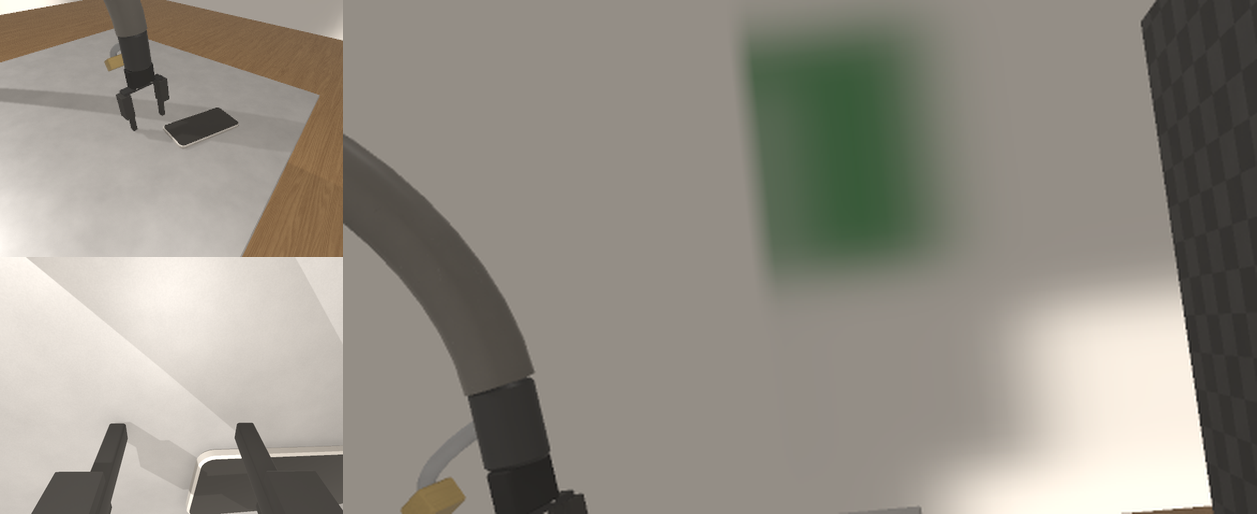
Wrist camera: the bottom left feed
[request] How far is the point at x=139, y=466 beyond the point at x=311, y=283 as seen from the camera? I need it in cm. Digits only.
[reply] 5.5
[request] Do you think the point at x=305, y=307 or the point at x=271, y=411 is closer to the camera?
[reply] point at x=305, y=307
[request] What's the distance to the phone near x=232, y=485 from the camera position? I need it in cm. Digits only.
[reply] 16.4
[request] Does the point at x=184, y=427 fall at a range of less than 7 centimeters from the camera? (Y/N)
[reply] N
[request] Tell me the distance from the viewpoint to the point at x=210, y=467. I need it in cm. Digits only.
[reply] 14.8
